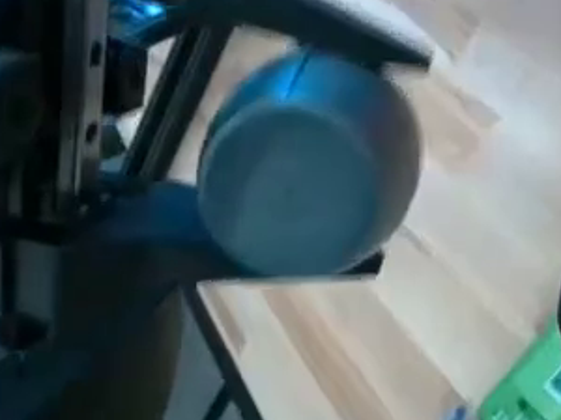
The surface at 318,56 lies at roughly 5 in from the camera.
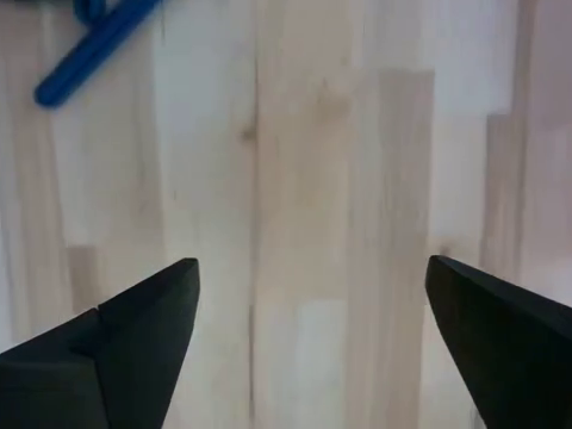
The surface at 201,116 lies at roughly 7 in from the camera.
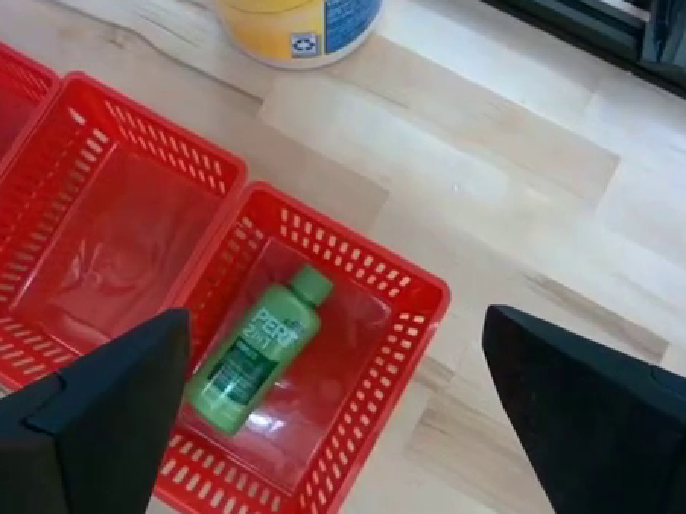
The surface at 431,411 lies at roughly 11 in from the camera.
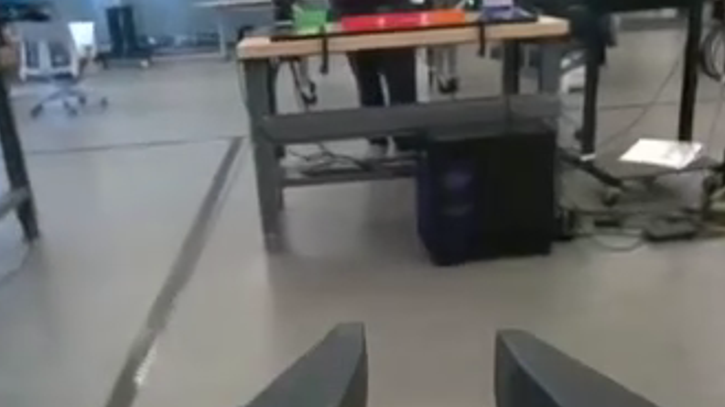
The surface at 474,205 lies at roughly 103 in from the camera.
